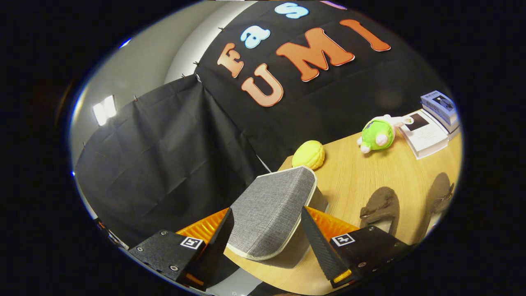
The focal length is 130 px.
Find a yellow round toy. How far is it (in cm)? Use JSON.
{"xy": [308, 154], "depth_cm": 54.5}
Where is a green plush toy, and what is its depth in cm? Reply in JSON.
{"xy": [378, 135], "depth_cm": 30.1}
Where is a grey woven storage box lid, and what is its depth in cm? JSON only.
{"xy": [268, 209], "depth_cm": 23.2}
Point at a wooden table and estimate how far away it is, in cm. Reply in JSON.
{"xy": [353, 176], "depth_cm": 36.9}
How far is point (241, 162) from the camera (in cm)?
99.5
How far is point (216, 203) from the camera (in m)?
0.814
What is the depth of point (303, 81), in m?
0.627
